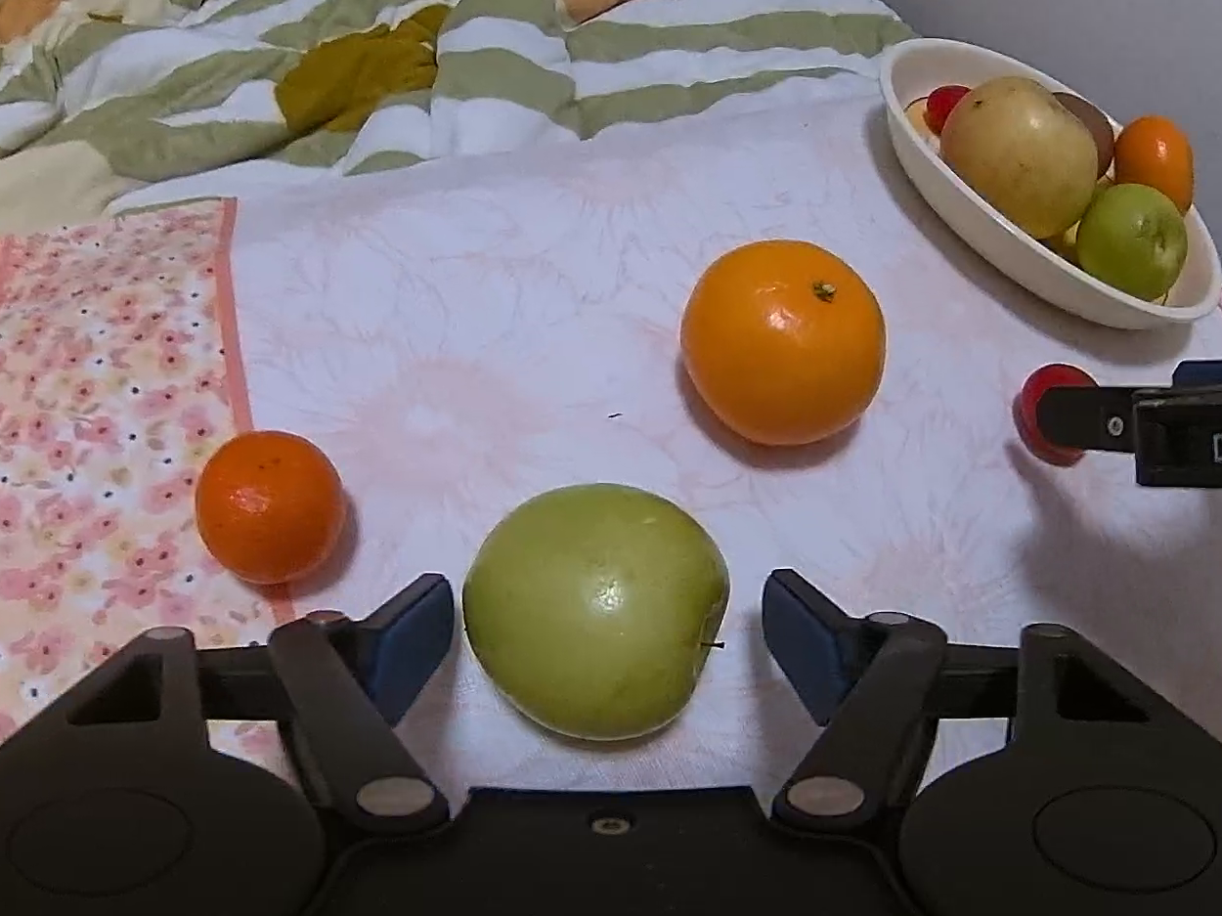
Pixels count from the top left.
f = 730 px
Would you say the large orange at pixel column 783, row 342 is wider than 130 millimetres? nope
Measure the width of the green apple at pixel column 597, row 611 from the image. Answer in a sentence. Measured across, the green apple at pixel column 597, row 611 comes to 50 millimetres.
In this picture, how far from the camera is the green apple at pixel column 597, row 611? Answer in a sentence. The estimated depth of the green apple at pixel column 597, row 611 from the camera is 128 millimetres.
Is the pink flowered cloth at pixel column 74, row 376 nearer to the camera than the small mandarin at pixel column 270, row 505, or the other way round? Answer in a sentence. Of the two, the small mandarin at pixel column 270, row 505 and the pink flowered cloth at pixel column 74, row 376, the one nearest the camera is the small mandarin.
